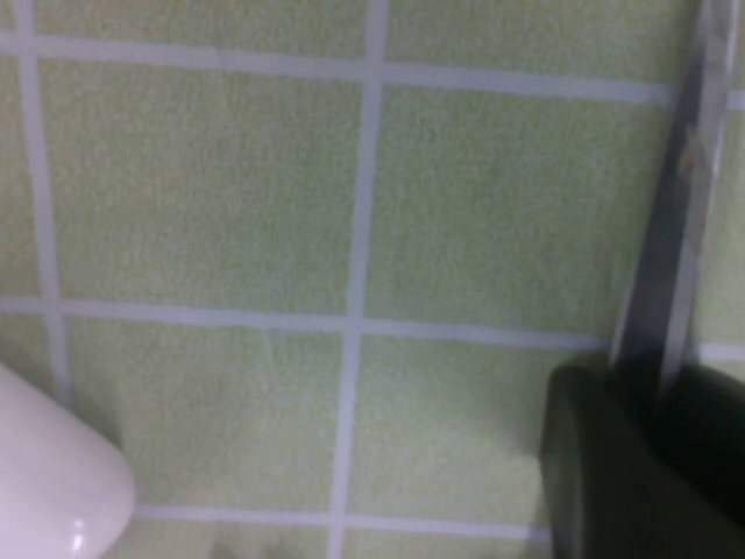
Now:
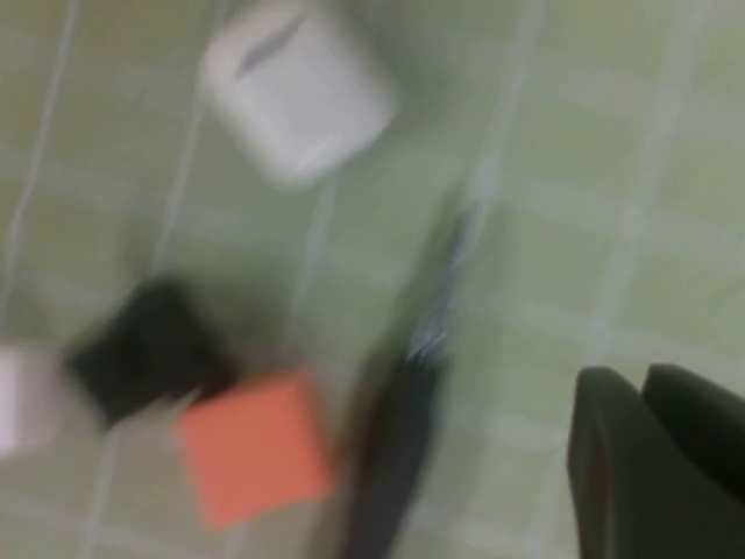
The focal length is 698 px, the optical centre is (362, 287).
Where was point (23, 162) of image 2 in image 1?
out of view
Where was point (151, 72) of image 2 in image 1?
out of view
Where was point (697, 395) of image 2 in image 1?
on the gripper
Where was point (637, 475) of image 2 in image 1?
on the gripper
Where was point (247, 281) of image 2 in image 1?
out of view
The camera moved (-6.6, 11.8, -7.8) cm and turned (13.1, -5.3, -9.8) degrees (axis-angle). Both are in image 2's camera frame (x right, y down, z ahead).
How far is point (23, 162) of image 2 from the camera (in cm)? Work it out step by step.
In image 1: out of view, so can't triangulate
Depth ≈ 29.1 cm
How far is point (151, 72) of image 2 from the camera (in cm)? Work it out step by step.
In image 1: out of view, so can't triangulate
Depth ≈ 28.7 cm
